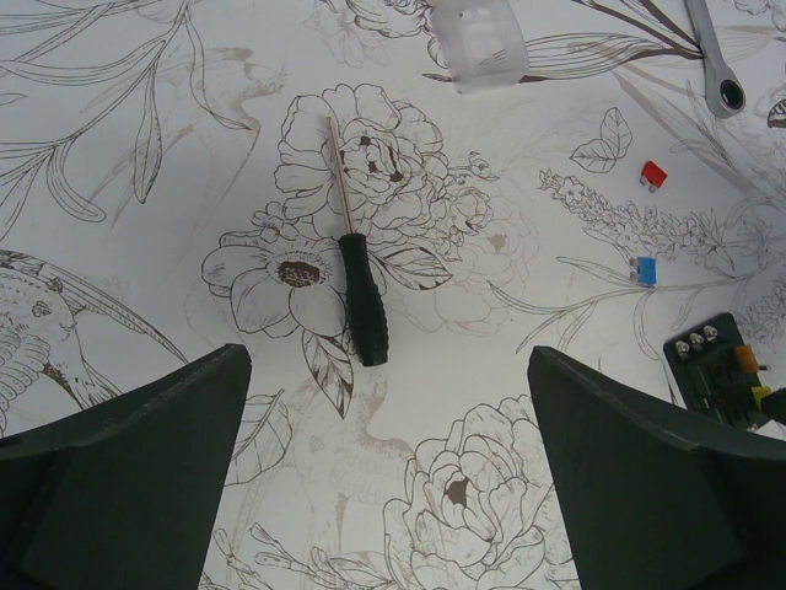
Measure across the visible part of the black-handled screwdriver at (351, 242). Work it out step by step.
True span ≈ 14.7 cm
Edges: (328, 122), (376, 365)
Span in the image = sqrt((376 - 328)^2 + (365 - 122)^2) = 248 px
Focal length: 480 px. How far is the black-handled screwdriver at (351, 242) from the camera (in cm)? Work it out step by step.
Distance = focal length * true span / span in the image = 480 * 14.7 / 248 = 28.5 cm
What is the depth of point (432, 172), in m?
0.30
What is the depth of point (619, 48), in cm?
37.2
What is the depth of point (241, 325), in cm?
25.4
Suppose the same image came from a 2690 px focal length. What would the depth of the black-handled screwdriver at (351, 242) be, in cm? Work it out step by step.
Distance = focal length * true span / span in the image = 2690 * 14.7 / 248 = 159.4 cm
